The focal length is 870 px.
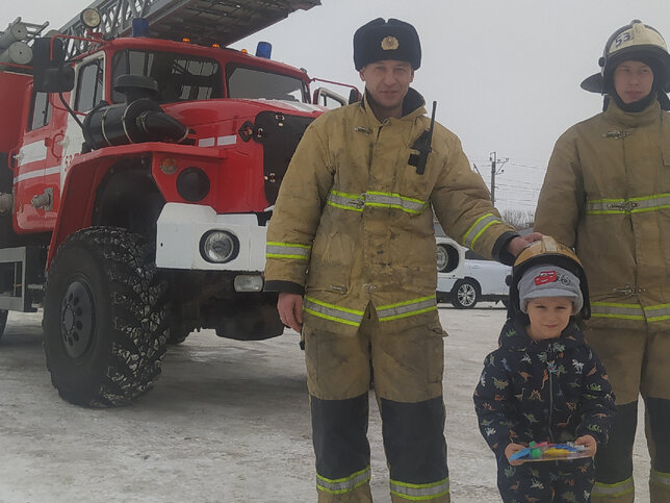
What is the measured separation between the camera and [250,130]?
211 inches

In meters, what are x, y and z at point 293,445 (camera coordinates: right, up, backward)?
(-0.22, -1.07, -4.87)

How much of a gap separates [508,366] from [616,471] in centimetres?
66

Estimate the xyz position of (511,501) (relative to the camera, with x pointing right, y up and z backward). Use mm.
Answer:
(540, -764, -2644)

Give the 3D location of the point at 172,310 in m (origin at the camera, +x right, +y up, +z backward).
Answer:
(-1.04, -0.38, -5.65)

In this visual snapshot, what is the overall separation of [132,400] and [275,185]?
1604 mm

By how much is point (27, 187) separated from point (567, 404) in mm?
5967

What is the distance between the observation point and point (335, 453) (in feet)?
10.1

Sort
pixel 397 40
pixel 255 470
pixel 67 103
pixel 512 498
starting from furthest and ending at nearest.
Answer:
pixel 67 103, pixel 255 470, pixel 397 40, pixel 512 498

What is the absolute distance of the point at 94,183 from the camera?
19.4 feet

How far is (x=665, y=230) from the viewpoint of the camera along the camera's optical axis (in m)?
3.00

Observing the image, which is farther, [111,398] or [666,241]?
[111,398]

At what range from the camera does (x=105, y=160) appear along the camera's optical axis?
18.5ft

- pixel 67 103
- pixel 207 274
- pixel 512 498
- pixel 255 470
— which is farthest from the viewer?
pixel 67 103

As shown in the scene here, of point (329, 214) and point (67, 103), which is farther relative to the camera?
point (67, 103)

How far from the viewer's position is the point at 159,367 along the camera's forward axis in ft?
18.0

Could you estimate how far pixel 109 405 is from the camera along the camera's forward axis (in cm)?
561

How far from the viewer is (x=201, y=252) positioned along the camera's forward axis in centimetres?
501

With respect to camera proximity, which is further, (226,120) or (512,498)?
(226,120)

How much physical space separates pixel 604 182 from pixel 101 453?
295cm

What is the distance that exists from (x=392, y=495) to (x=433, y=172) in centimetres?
114

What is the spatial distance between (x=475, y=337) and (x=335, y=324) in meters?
8.87

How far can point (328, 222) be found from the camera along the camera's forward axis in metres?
3.10
